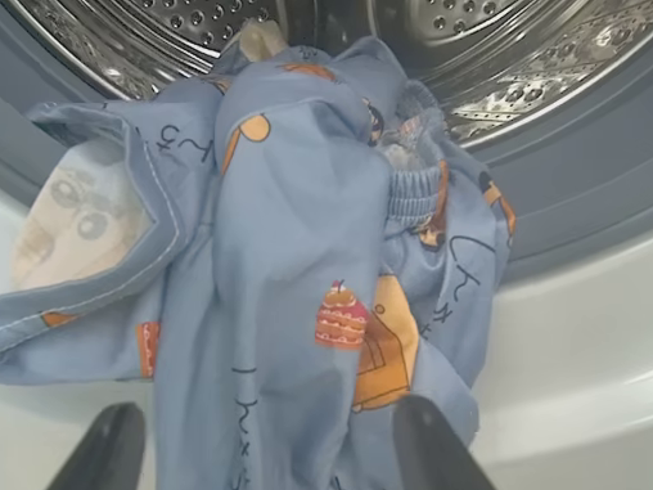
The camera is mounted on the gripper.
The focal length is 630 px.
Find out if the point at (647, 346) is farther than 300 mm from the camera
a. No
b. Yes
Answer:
a
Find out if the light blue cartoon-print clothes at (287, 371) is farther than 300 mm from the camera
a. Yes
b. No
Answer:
b
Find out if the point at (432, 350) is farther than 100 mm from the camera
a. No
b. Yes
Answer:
b
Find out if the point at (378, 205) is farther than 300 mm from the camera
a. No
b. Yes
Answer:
a
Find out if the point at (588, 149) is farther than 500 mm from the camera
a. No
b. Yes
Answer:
a
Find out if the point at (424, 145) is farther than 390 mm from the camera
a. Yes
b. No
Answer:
b
